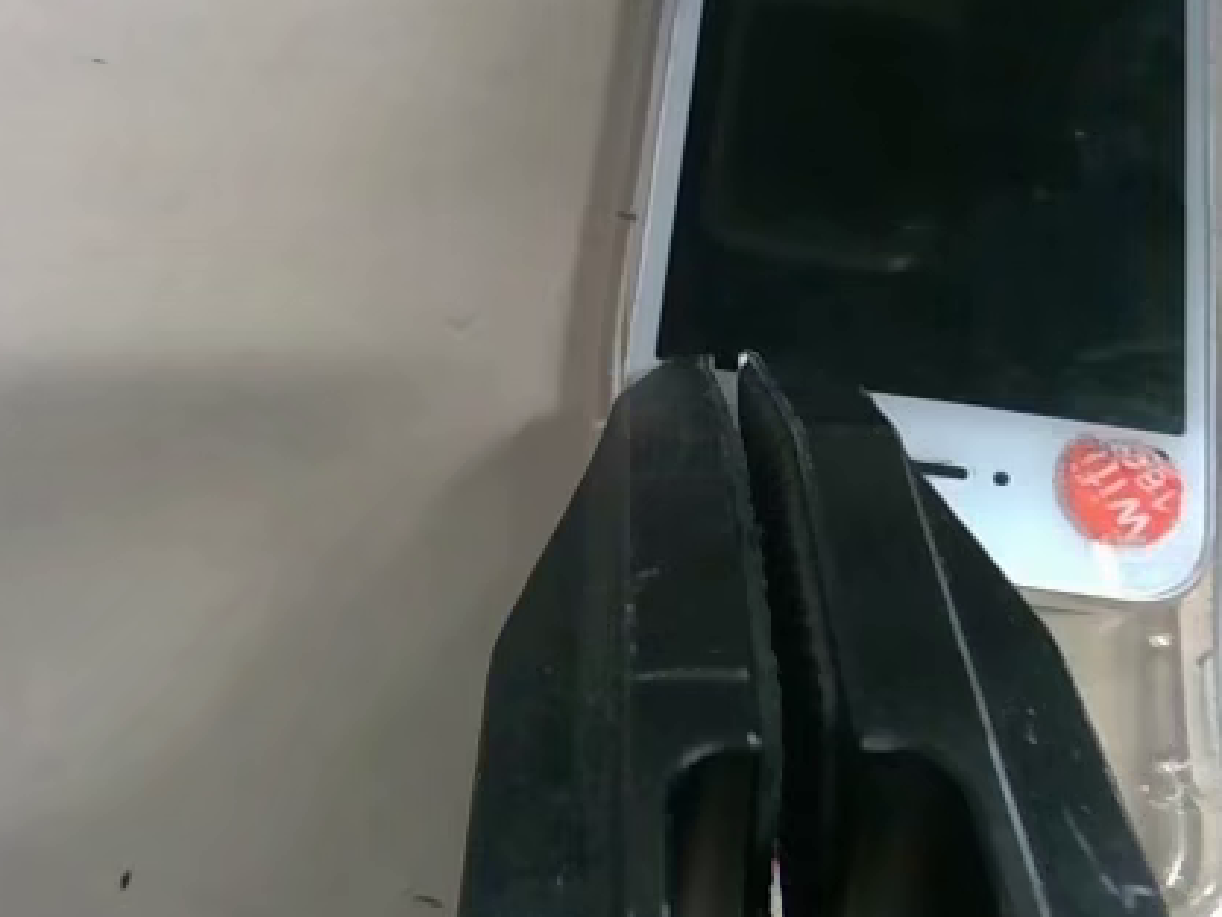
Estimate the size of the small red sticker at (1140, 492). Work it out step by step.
Physical size: about 1.1 cm
Endpoints: (1059, 492), (1185, 492)
Apparent size = 1185 - 1059 = 126 px
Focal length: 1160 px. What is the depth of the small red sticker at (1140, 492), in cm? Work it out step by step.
Depth = focal length * physical size / apparent size = 1160 * 1.1 / 126 = 10.1 cm
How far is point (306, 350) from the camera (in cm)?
10.8
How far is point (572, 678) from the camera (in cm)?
6.2
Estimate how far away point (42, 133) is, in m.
0.113
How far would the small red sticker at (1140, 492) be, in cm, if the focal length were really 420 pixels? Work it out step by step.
Depth = focal length * physical size / apparent size = 420 * 1.1 / 126 = 3.7 cm
